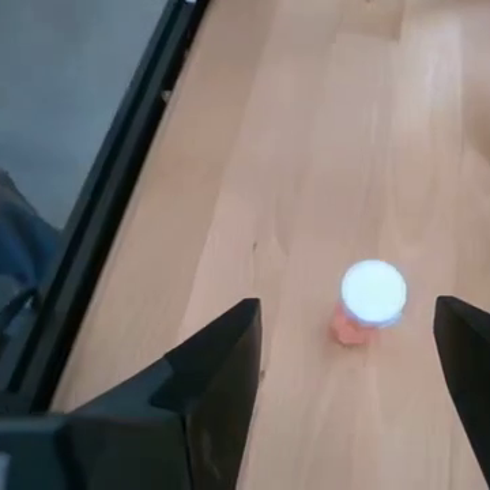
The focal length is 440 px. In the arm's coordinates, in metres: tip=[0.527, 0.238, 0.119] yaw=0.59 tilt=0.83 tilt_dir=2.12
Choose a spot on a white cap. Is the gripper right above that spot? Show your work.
White cap: pixel (373, 283)
Where the gripper would land: (324, 392)
Error right in the picture ≈ 0.016 m
Error up in the picture ≈ 0.033 m
Picture right, in the arm's axes = (cos(yaw), sin(yaw)) = (cos(0.59), sin(0.59)) = (0.831, 0.556)
Picture up, in the arm's axes = (-sin(yaw), cos(yaw)) = (-0.556, 0.831)
Move = error right × picture right + error up × picture up = 0.016 × (0.831, 0.556) + 0.033 × (-0.556, 0.831) = (-0.005, 0.036) m
New position = tip + move = (0.527, 0.238) + (-0.005, 0.036) = (0.522, 0.274) m
Distance to move = √((-0.005)² + 0.036²) = 0.036 m
Lined up (within 0.02 m)? 0.036 ≥ 0.02, so no
